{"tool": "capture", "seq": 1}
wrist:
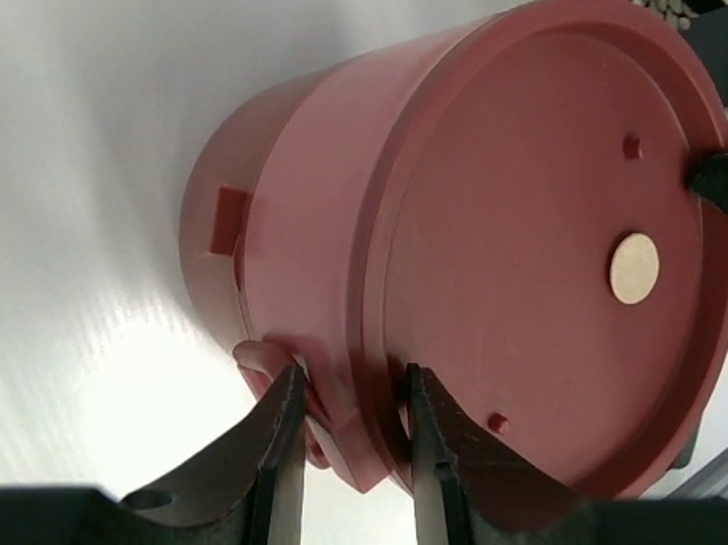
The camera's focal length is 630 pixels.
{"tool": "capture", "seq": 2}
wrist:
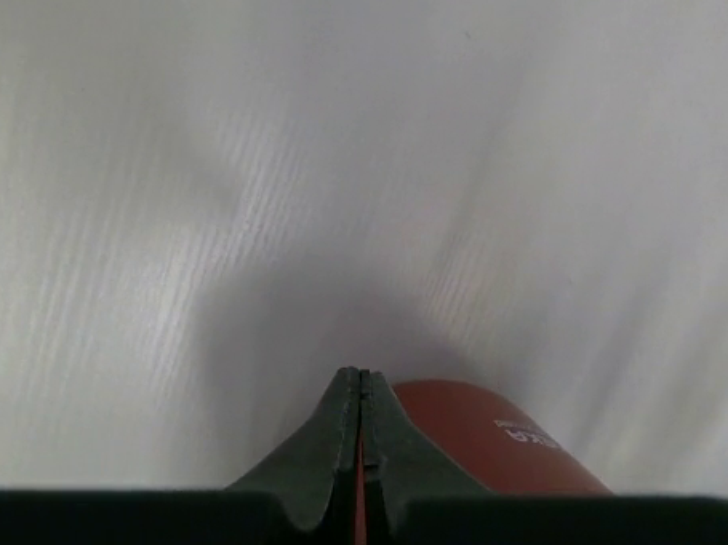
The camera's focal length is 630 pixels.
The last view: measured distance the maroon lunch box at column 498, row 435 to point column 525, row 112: 12.6 cm
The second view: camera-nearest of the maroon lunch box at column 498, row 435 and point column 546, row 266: The maroon lunch box at column 498, row 435
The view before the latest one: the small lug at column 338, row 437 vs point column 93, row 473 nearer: The small lug at column 338, row 437
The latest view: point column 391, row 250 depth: 24.9 cm
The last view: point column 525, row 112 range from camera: 24.9 cm
